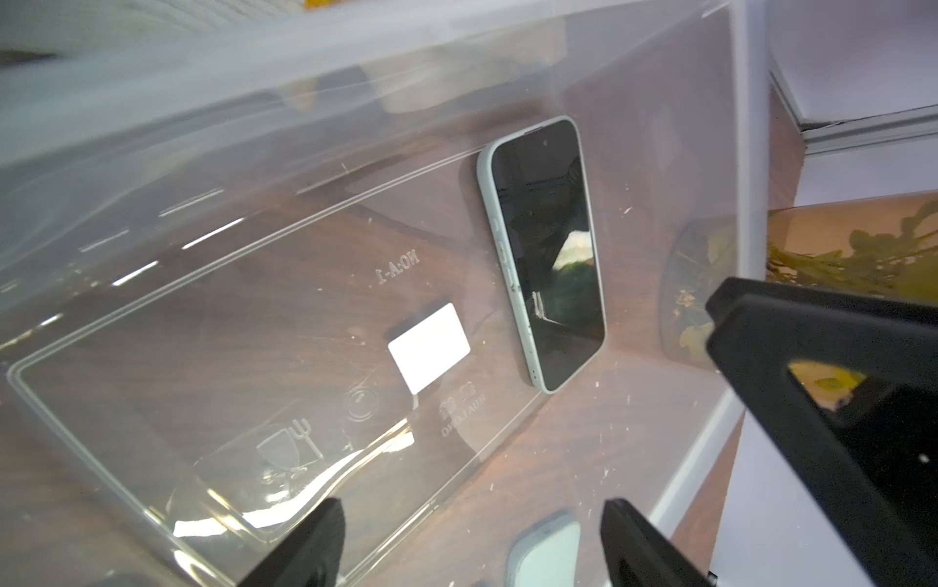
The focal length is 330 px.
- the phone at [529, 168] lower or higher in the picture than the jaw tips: higher
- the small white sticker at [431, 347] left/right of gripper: left
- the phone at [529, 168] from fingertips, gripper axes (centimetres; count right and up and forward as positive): [3.5, 7.3, 14.0]
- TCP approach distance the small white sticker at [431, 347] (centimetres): 8.9
